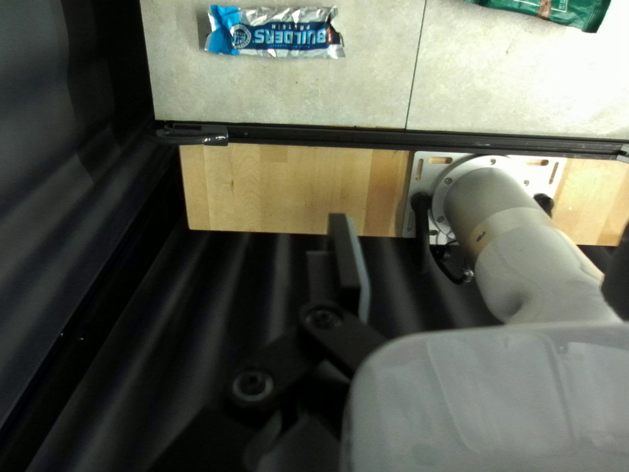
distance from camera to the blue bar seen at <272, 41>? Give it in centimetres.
roughly 50.2 centimetres
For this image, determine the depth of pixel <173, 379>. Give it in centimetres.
roughly 69.6 centimetres
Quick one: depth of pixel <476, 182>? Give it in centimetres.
roughly 53.8 centimetres
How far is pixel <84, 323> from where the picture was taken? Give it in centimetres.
roughly 79.7 centimetres
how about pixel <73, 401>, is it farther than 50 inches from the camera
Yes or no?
no
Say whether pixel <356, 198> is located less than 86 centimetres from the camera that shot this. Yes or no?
yes
